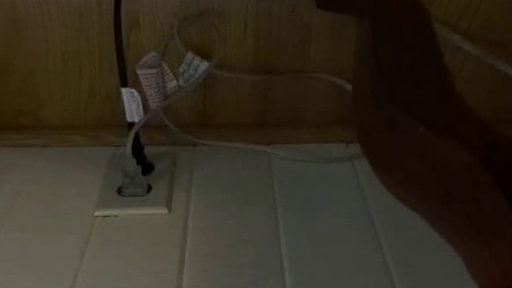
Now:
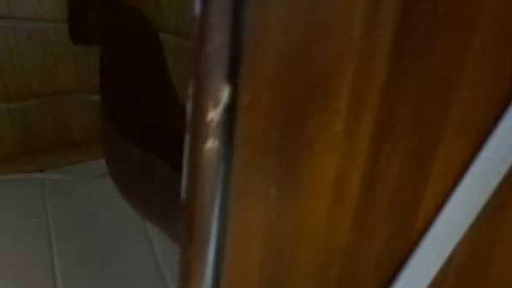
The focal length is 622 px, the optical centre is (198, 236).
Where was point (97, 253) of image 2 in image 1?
[325, 240]
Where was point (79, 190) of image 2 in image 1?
[306, 171]
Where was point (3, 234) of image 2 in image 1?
[232, 200]
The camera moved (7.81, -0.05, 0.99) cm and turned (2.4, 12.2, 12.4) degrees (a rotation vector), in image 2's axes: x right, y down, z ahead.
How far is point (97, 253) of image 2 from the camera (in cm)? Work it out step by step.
Same point in image 1: (325, 240)
Lens distortion: small
With the camera's turn undone = (325, 240) rotated by (-2.4, -12.2, -12.4) degrees = (193, 253)
Shift in x = 193 - 97 = 96 px
Pixels from centre = 193 - 198 = -5 px
Depth = (focal length × move right - pixels from centre × move ahead) / shift = (622 × 7.81 - (-5) × 0.99) / 96 = (4857.82 - (-4.95)) / 96 = 4862.77 / 96 = 50.7 cm
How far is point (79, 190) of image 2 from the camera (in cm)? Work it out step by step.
Same point in image 1: (306, 171)
Lens distortion: small
With the camera's turn undone = (306, 171) rotated by (-2.4, -12.2, -12.4) degrees = (160, 191)
Shift in x = 160 - 79 = 81 px
Pixels from centre = 160 - 198 = -38 px
Depth = (focal length × move right - pixels from centre × move ahead) / shift = (622 × 7.81 - (-38) × 0.99) / 81 = (4857.82 - (-37.62)) / 81 = 4895.44 / 81 = 60.4 cm
